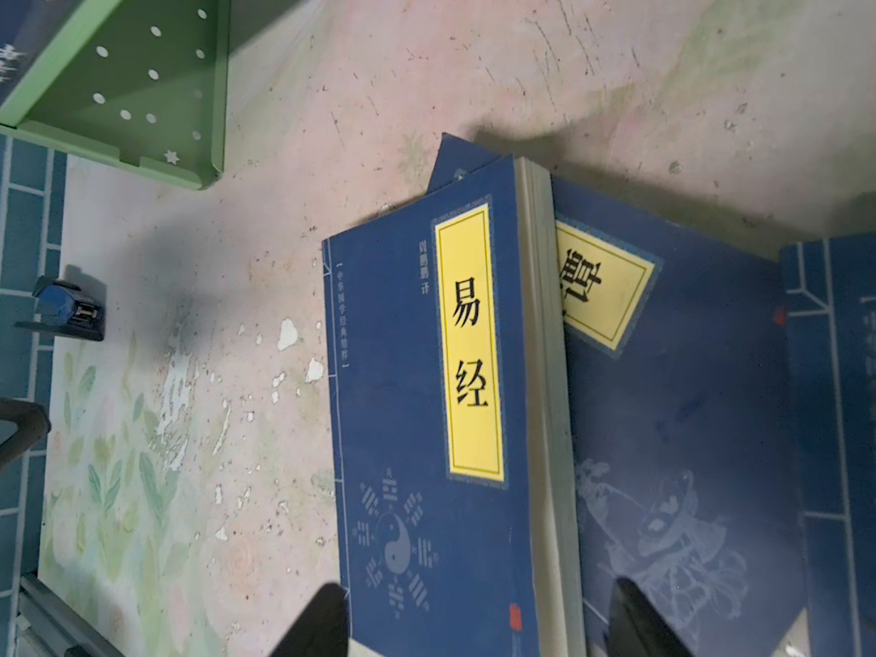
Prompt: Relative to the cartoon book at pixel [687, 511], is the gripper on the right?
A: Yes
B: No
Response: B

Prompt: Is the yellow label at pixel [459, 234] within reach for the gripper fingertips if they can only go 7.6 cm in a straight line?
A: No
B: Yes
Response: A

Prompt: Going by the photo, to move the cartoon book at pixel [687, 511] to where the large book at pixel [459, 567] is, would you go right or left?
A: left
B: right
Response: A

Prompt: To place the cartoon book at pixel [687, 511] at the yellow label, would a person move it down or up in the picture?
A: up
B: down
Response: A

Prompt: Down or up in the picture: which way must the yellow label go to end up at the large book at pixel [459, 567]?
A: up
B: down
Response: B

